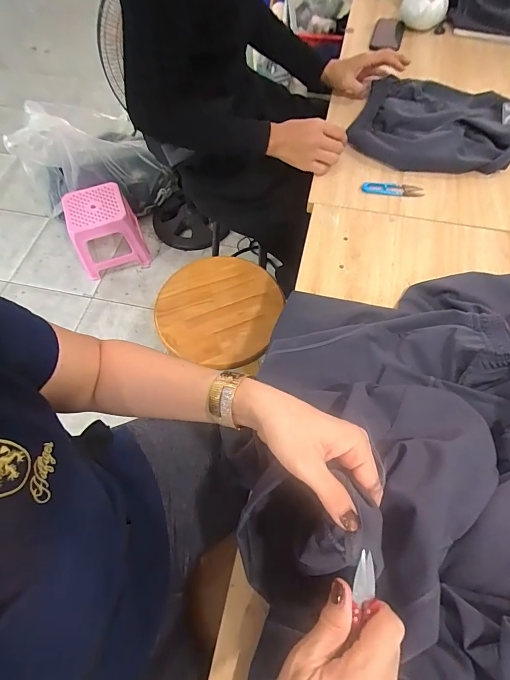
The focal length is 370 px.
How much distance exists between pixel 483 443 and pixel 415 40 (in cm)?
111.2

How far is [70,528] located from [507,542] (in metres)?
0.36

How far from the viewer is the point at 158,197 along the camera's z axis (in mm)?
1676

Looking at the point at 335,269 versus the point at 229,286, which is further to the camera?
the point at 229,286

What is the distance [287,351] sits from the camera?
550mm

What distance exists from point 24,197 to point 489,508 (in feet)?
6.58

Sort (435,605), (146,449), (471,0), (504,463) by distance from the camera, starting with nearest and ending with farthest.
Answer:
(435,605) < (504,463) < (146,449) < (471,0)

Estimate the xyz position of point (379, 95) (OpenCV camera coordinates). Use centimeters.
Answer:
(27.8, -54.9, 82.9)

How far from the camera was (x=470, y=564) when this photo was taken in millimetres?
325

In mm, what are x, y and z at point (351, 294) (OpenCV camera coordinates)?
(164, -77, 629)

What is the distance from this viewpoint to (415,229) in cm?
68.9

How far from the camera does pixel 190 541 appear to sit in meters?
0.46

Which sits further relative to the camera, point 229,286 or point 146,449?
point 229,286

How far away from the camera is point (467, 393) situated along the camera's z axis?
465 millimetres

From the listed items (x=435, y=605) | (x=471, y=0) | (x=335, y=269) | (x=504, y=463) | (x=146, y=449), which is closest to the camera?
(x=435, y=605)

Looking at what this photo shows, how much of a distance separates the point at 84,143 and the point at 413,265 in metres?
1.31

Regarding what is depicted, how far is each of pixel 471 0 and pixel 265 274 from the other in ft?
2.95

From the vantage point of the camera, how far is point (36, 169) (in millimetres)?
1444

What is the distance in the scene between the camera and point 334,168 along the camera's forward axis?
0.75 m

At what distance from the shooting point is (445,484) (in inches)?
13.09

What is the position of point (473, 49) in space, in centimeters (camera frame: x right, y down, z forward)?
(55.4, -73.5, 93.8)

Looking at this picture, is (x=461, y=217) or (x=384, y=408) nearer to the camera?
(x=384, y=408)

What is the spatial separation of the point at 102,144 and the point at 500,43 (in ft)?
4.21
